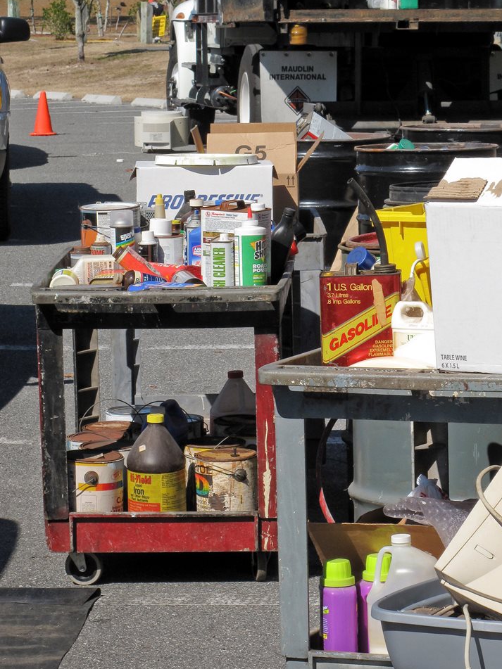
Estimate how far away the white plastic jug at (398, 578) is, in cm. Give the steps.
Edge pixels: (429, 554), (368, 650)
Real size ≈ 29.0 cm
Apparent size = √((429 − 368)² + (650 − 554)²) = 114 px
Focal length ≈ 2260 px
Depth = focal length × real size ÷ apparent size = 2260 × 29.0 ÷ 114 = 574.9 cm
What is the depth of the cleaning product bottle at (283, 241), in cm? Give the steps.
Edge pixels: (284, 210), (279, 280)
Real size ≈ 25.3 cm
Apparent size = √((284 − 279)² + (280 − 210)²) = 70 px
Depth = focal length × real size ÷ apparent size = 2260 × 25.3 ÷ 70 = 816.8 cm
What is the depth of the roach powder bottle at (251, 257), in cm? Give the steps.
Edge pixels: (250, 219), (251, 287)
Real size ≈ 22.0 cm
Apparent size = √((251 − 250)² + (287 − 219)²) = 68 px
Depth = focal length × real size ÷ apparent size = 2260 × 22.0 ÷ 68 = 731.2 cm
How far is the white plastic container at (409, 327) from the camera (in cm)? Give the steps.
Edge pixels: (401, 300), (401, 346)
Real size ≈ 12.0 cm
Apparent size = 346 − 300 = 46 px
Depth = focal length × real size ÷ apparent size = 2260 × 12.0 ÷ 46 = 589.6 cm
